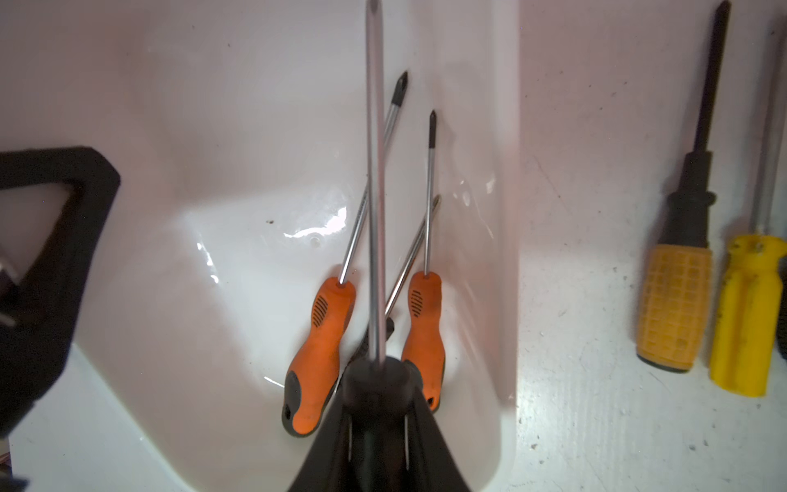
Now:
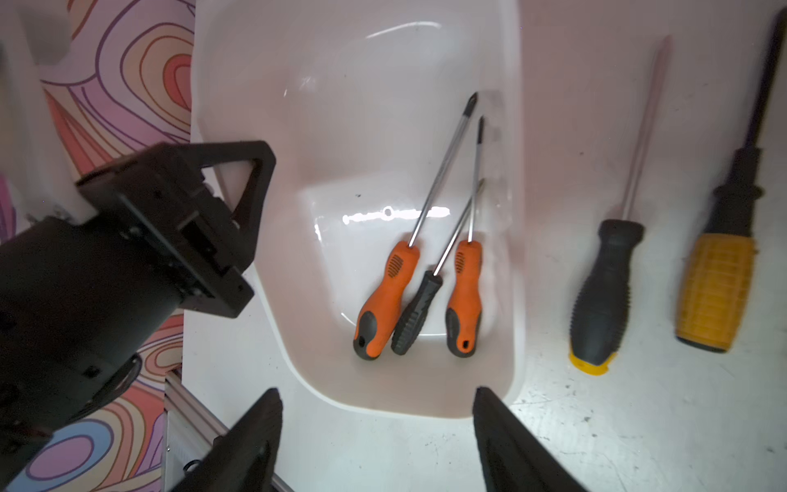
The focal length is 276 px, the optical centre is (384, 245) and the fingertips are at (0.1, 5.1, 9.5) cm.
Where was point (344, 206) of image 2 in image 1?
[252, 237]
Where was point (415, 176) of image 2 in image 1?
[347, 190]
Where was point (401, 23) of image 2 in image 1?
out of view
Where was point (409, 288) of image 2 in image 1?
[348, 336]
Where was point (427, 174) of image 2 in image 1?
[359, 186]
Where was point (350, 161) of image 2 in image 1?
[251, 171]
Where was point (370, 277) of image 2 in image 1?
[298, 324]
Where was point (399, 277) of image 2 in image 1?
[325, 326]
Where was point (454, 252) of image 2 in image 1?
[407, 289]
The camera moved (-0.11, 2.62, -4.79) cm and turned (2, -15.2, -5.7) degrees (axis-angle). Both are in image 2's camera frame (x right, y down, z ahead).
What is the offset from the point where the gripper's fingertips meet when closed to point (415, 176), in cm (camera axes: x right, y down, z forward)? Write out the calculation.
In image 1: (347, 190)
Lens distortion: small
With the camera's turn undone = (347, 190) rotated by (-2, 15.2, 5.7) degrees = (426, 200)
Shift in y = 200 - 176 = 24 px
Pixels from centre = 200 - 245 = -45 px
Depth = (focal length * move down - pixels from centre * move ahead) / shift = (276 * 2.62 - (-45) * (-4.79)) / 24 = (723.12 - 215.55) / 24 = 507.57 / 24 = 21.1 cm
Right of the camera ≈ 2.4 cm
Down from the camera ≈ -4.9 cm
From the fingertips = (right, down, depth) - fingertips = (2.4, -4.9, 21.1) - (0.1, 5.1, 9.5) = (2.3, -10.0, 11.6) cm
If I closed now, would that point be between the fingertips? no
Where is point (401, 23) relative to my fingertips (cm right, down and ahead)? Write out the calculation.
In image 1: out of view, so can't triangulate
Estimated depth ≈ 18.4 cm
Right of the camera ≈ 1.2 cm
Down from the camera ≈ -13.9 cm
From the fingertips = (right, down, depth) - fingertips = (1.2, -13.9, 18.4) - (0.1, 5.1, 9.5) = (1.1, -19.0, 8.9) cm
If I closed now, would that point be between the fingertips? no
